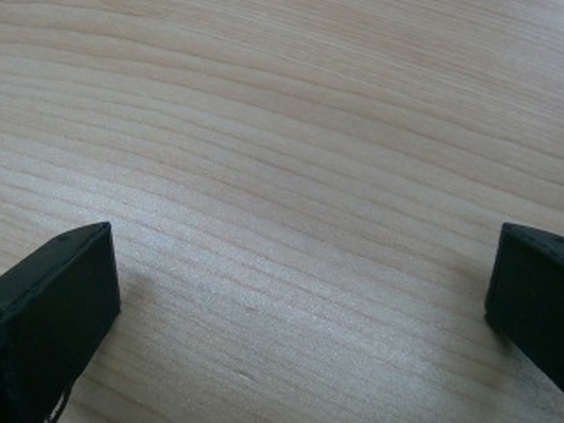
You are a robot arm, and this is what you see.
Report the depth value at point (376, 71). 0.134 m
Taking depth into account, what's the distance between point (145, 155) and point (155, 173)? 0.008 m
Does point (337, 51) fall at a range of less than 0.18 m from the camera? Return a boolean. True
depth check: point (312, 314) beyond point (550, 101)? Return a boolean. False
